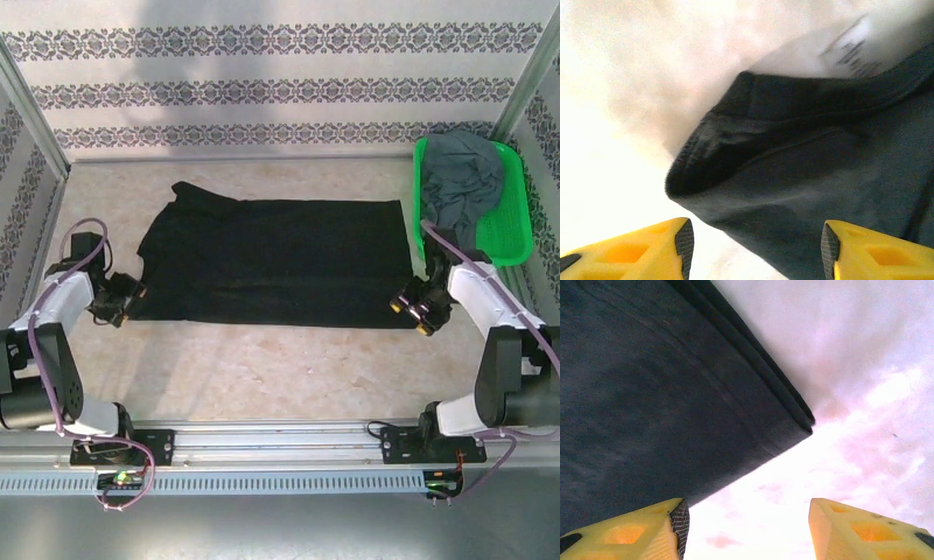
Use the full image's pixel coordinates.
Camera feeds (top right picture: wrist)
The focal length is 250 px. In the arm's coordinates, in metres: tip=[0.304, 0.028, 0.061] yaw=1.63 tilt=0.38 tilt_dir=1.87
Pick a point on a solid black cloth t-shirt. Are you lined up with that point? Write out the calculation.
Solid black cloth t-shirt: pixel (810, 178)
Spot straight below the gripper: (741, 200)
Gap right in the picture ≈ 0.033 m
Gap up in the picture ≈ 0.009 m
Picture right, in the arm's axes = (cos(yaw), sin(yaw)) = (cos(1.63), sin(1.63)) = (-0.059, 0.998)
Picture up, in the arm's axes = (-sin(yaw), cos(yaw)) = (-0.998, -0.059)
Move = gap right · picture right + gap up · picture up = 0.033 · (-0.059, 0.998) + 0.009 · (-0.998, -0.059) = (-0.011, 0.032) m
Goal = tip + move = (0.304, 0.028) + (-0.011, 0.032) = (0.293, 0.060) m
Distance to move = √((-0.011)² + 0.032²) = 0.034 m
Lined up (within 0.02 m)? 0.034 ≥ 0.02, so no
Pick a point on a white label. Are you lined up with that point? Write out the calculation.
White label: pixel (854, 45)
Spot straight below the gripper: (741, 200)
Gap right in the picture ≈ 0.067 m
Gap up in the picture ≈ 0.067 m
Picture right, in the arm's axes = (cos(yaw), sin(yaw)) = (cos(1.63), sin(1.63)) = (-0.059, 0.998)
Picture up, in the arm's axes = (-sin(yaw), cos(yaw)) = (-0.998, -0.059)
Move = gap right · picture right + gap up · picture up = 0.067 · (-0.059, 0.998) + 0.067 · (-0.998, -0.059) = (-0.071, 0.063) m
Goal = tip + move = (0.304, 0.028) + (-0.071, 0.063) = (0.233, 0.091) m
Distance to move = √((-0.071)² + 0.063²) = 0.095 m
Lined up (within 0.02 m)? 0.095 ≥ 0.02, so no
